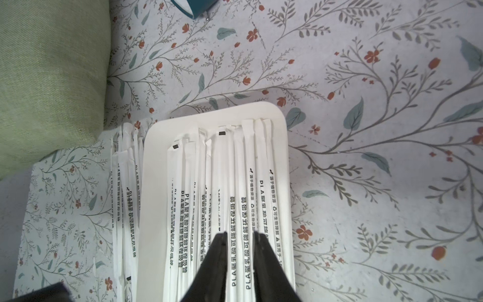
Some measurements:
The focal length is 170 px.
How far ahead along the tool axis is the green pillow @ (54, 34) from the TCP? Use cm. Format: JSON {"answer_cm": 21.1}
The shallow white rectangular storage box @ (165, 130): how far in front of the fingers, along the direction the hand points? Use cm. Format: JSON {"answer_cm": 15.3}
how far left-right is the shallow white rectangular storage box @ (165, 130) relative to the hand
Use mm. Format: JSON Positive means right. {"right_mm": -103}
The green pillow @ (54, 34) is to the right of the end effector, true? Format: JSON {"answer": false}
